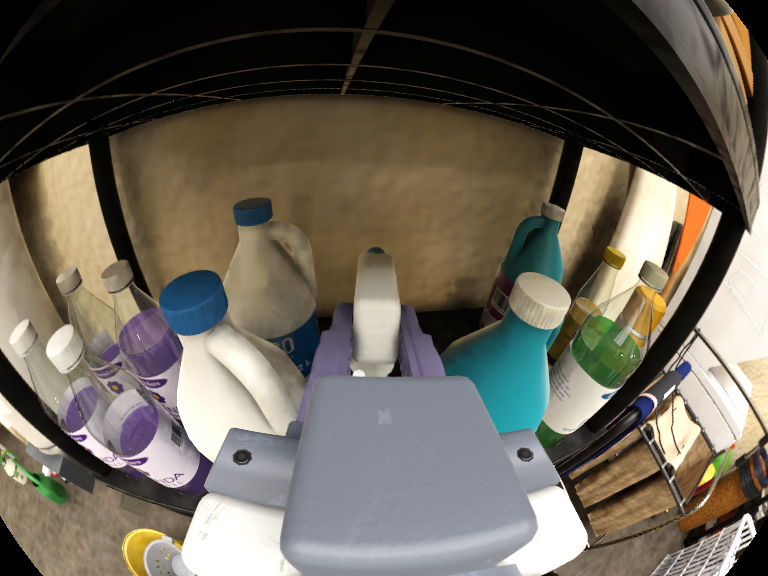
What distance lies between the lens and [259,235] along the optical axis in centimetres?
25.6

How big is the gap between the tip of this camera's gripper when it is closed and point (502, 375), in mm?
101

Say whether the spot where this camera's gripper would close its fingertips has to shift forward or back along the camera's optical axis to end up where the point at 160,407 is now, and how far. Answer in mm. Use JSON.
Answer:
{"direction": "forward", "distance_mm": 23}

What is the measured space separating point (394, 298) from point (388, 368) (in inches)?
2.27

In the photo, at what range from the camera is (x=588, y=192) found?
0.496m

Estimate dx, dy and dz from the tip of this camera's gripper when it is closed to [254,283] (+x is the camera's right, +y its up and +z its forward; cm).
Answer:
(-13.0, 2.2, 9.3)

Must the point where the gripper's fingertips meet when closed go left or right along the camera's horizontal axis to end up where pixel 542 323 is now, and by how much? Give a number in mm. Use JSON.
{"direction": "right", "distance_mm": 107}

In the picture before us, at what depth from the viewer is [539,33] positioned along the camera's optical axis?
0.068 m

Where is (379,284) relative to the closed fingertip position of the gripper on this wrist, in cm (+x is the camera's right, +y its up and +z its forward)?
(0.3, 1.9, -1.8)

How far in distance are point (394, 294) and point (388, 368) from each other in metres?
0.057

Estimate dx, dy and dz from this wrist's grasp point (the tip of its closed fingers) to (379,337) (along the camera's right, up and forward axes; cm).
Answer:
(0.4, -0.8, -3.3)

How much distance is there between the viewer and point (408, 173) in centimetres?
42.4

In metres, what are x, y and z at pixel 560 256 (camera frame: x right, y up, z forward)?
(0.304, 0.054, 0.393)

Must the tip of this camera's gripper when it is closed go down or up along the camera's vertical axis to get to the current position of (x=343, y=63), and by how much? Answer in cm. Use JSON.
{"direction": "up", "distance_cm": 15.7}

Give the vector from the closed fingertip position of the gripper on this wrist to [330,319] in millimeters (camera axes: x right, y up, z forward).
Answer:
(-104, -47, 375)

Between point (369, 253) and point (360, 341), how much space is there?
73 mm

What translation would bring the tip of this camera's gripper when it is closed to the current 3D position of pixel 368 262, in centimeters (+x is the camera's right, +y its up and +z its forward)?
(-0.4, 3.4, 0.5)

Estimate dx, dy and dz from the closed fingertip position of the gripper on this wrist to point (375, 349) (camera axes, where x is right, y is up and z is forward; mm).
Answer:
(2, -14, -33)

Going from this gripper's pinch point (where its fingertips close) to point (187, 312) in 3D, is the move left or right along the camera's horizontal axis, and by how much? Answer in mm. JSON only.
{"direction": "left", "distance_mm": 97}

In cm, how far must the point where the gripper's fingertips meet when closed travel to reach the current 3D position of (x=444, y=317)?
43.4
